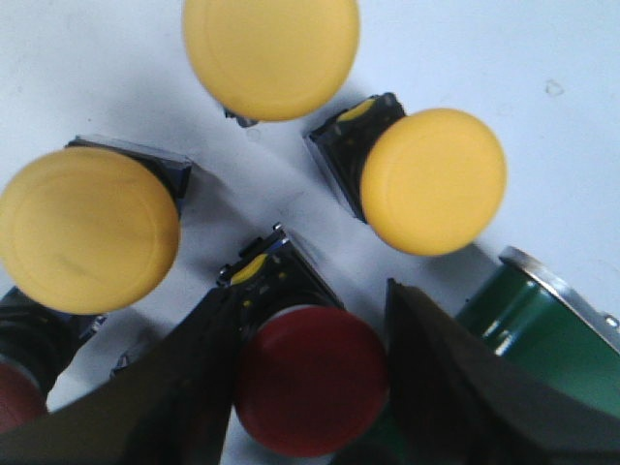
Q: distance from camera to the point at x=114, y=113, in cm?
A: 17.0 cm
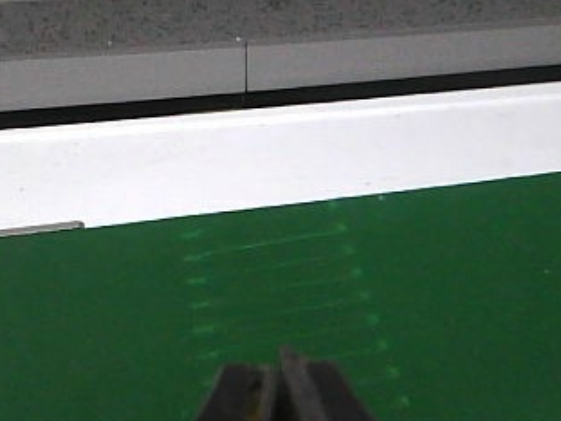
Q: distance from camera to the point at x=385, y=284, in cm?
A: 40.5 cm
